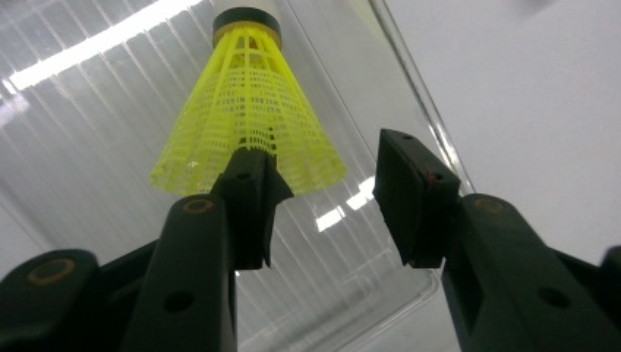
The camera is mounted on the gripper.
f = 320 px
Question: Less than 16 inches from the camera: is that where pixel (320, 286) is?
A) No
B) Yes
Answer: B

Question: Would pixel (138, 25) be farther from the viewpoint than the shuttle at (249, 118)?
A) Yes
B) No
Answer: A

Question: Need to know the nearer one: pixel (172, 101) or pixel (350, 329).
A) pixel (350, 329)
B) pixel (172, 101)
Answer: B

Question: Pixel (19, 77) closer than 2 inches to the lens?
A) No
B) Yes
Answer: A

